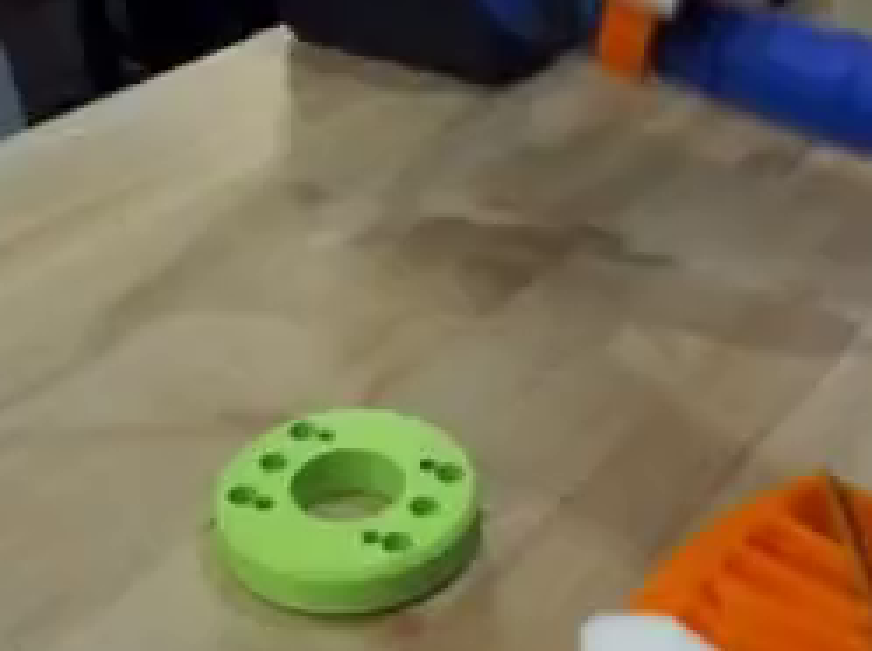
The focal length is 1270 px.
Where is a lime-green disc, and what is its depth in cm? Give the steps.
Location: (348, 491)
Edge pixels: (215, 512), (478, 512)
Apparent size = 478 − 215 = 263 px
Physical size ≈ 8.5 cm
Depth = focal length × physical size / apparent size = 1270 × 8.5 / 263 = 41.0 cm
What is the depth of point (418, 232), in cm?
60.7
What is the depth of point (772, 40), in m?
0.396
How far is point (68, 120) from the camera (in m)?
0.700
